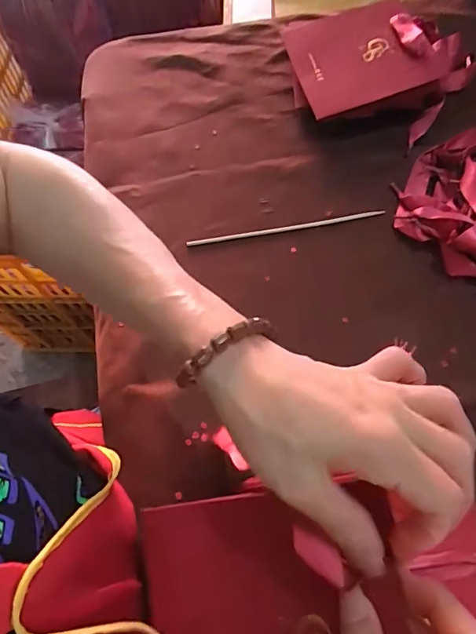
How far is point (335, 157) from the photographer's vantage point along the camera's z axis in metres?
0.484

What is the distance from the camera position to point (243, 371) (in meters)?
0.193

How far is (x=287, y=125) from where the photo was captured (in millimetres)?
504

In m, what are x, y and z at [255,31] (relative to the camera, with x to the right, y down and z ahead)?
(0.023, -0.364, 0.566)

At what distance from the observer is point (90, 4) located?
77.9 cm

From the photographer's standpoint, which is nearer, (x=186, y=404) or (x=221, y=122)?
(x=186, y=404)

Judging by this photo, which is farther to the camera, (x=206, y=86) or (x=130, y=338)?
(x=206, y=86)

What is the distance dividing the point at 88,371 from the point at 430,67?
847 mm

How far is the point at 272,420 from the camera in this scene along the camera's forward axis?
18.3 cm

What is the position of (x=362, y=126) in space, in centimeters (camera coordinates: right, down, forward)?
(14.1, -21.6, 50.3)

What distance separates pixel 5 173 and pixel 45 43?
0.787 meters

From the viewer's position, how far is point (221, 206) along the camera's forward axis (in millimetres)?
457

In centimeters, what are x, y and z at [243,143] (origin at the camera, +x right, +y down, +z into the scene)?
(0.7, -19.4, 49.6)

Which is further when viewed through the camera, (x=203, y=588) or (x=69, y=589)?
(x=203, y=588)

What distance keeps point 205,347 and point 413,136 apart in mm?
413

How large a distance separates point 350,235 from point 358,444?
0.303 metres

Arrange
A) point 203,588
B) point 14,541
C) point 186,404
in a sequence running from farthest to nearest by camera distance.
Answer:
point 186,404 → point 203,588 → point 14,541

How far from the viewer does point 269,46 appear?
55.4 centimetres

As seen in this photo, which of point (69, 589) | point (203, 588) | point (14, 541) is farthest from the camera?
point (203, 588)

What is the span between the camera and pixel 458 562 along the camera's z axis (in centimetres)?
21.9

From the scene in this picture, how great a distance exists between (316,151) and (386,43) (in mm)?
143

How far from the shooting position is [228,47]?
21.93 inches
